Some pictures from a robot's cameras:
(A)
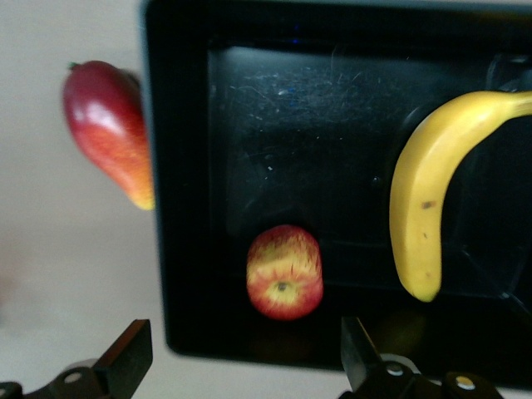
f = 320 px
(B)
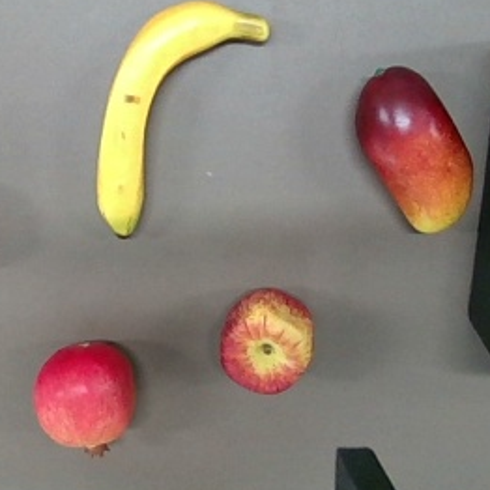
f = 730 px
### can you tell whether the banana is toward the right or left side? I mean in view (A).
Right

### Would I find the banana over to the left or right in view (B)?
Left

